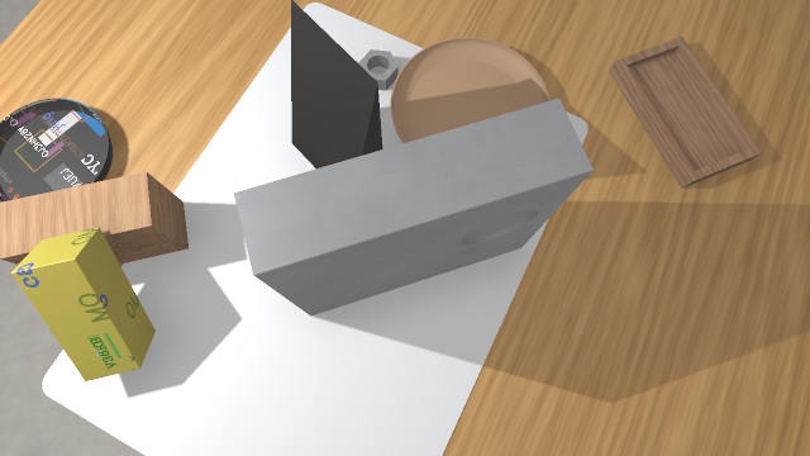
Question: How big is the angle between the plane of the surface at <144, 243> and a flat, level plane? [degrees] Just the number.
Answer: 90

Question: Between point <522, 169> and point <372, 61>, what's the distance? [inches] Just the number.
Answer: 10.1

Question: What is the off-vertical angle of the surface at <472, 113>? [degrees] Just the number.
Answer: 90

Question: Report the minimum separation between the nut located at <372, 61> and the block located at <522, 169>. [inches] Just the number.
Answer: 5.5

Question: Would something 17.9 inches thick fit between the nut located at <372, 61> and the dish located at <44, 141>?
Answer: no

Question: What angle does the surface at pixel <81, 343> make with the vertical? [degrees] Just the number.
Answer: 44

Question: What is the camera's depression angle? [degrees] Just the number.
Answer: 73

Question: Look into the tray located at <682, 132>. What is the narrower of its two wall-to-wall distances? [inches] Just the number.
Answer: 2.3

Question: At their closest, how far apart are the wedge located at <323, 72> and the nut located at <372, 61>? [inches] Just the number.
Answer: 2.0

